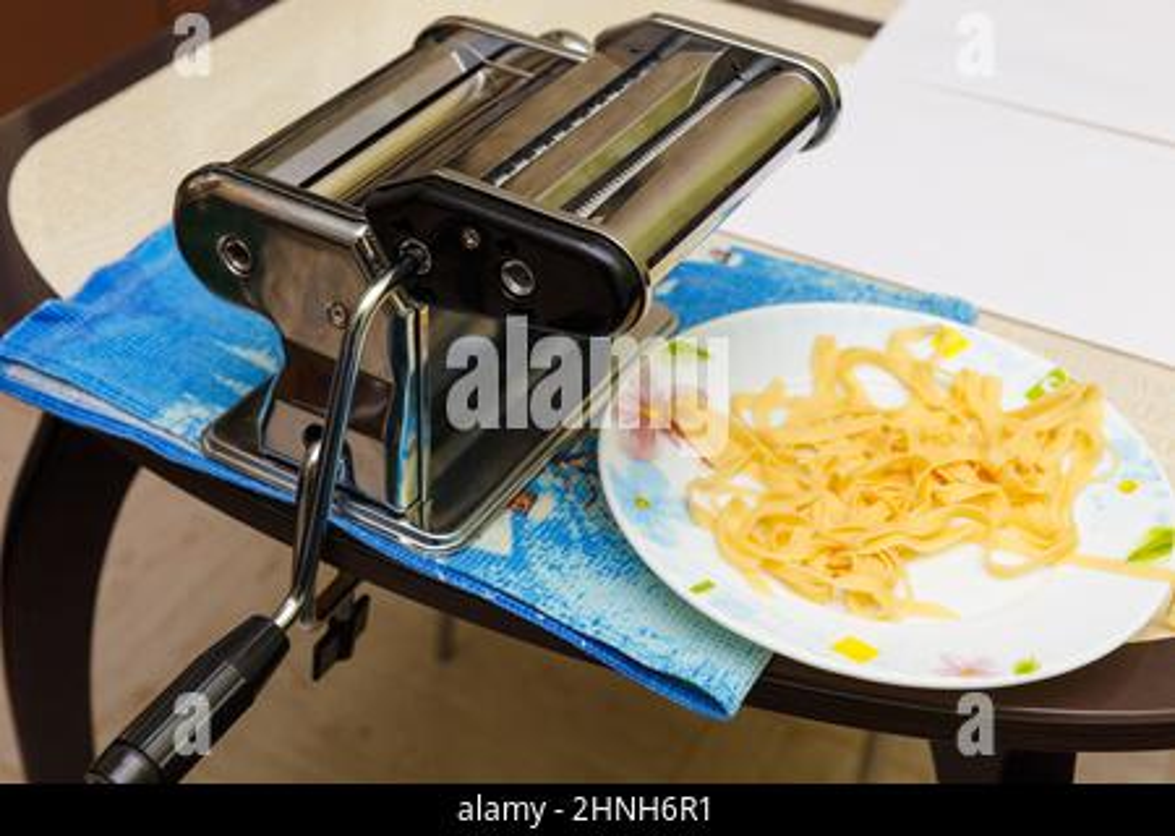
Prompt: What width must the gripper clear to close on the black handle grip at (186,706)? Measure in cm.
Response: 2.3 cm

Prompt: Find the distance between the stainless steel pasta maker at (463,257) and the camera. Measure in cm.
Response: 77.7 cm

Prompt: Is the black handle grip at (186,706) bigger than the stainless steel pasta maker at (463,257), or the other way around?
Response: the stainless steel pasta maker

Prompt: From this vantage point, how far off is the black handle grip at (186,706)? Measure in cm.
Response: 77.0 cm

